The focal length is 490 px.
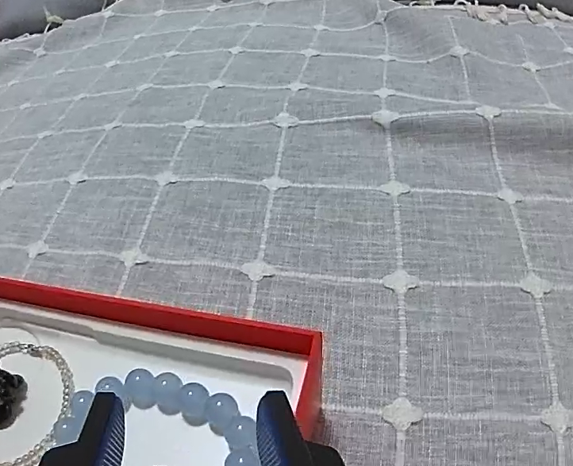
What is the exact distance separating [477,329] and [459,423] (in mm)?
48

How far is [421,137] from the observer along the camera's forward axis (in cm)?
31.9

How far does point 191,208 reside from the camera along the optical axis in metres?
0.29

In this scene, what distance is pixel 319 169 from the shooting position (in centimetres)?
30.9

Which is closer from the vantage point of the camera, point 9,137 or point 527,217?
point 527,217

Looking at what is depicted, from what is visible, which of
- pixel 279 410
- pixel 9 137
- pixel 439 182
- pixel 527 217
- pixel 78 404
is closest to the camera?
pixel 279 410

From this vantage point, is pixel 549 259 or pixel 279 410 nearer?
pixel 279 410

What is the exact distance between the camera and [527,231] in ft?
0.83

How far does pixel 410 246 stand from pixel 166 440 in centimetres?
16.3

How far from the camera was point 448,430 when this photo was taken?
18.3 centimetres

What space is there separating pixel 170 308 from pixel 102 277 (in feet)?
0.35

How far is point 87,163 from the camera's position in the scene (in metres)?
0.34

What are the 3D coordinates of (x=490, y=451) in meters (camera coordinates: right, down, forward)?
(0.087, 0.085, 0.174)

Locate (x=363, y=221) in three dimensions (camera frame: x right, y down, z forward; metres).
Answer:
(0.043, -0.007, 0.272)

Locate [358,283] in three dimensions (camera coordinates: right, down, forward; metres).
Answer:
(0.036, 0.024, 0.243)

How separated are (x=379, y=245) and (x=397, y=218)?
0.02 meters

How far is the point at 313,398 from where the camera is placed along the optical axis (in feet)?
0.51

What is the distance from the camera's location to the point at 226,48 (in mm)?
468

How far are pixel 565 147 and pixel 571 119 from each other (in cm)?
2.1

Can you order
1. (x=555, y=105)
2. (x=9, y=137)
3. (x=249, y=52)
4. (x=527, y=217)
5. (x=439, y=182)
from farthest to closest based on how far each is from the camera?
(x=249, y=52), (x=9, y=137), (x=555, y=105), (x=439, y=182), (x=527, y=217)

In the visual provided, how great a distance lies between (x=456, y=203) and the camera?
0.28 metres

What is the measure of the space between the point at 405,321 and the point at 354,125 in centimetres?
16.4

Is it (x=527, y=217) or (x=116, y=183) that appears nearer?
(x=527, y=217)
